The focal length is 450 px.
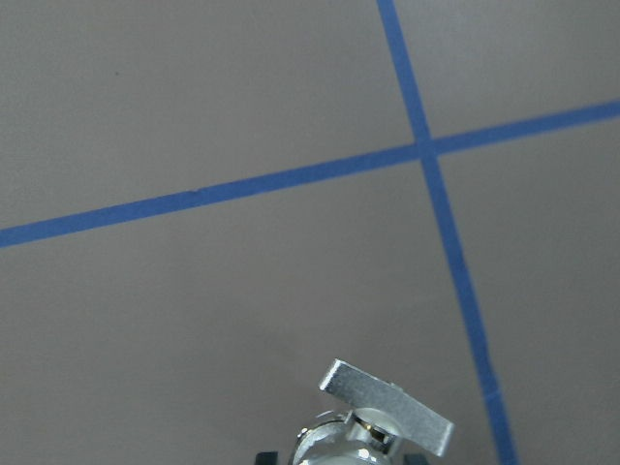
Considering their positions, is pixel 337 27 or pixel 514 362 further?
pixel 337 27

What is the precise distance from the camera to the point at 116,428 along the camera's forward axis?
0.766 ft

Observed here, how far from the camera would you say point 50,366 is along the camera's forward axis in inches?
9.34

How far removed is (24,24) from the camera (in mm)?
267

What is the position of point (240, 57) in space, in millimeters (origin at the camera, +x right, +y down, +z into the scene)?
(-41, -105, 268)

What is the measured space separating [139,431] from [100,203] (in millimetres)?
125

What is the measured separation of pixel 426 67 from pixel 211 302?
187mm

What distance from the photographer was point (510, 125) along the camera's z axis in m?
0.267

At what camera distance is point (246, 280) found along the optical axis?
248 mm

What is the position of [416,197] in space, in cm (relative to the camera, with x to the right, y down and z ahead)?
(6.1, -2.1, 25.8)

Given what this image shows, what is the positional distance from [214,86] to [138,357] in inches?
6.26

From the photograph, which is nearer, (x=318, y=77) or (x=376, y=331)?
(x=376, y=331)

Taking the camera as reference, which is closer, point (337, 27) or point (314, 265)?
point (314, 265)

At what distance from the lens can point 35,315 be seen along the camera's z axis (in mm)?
241

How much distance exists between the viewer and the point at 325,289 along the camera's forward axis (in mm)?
248

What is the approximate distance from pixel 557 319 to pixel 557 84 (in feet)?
0.461

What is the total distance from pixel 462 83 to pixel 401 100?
39mm

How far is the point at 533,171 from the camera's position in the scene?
263 mm

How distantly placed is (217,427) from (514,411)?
0.521 ft

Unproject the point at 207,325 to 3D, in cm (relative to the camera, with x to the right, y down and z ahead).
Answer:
(-5.5, 4.9, 24.3)

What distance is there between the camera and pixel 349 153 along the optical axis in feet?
0.856
